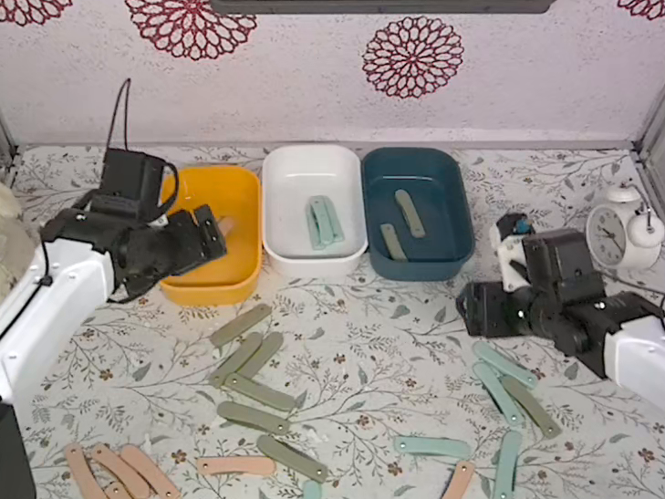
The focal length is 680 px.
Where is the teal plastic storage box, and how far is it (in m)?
(438, 183), 1.156 m
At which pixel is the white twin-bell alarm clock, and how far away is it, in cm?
(621, 233), 98.5 cm
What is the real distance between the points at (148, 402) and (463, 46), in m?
0.748
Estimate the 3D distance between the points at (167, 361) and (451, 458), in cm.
41.1
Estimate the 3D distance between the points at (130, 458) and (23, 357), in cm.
43.7
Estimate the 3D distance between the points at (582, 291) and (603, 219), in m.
0.406
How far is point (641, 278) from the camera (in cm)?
105.9
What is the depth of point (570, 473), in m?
0.871
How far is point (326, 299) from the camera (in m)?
1.038
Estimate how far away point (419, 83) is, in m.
1.190
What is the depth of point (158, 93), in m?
1.188
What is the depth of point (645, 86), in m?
1.180
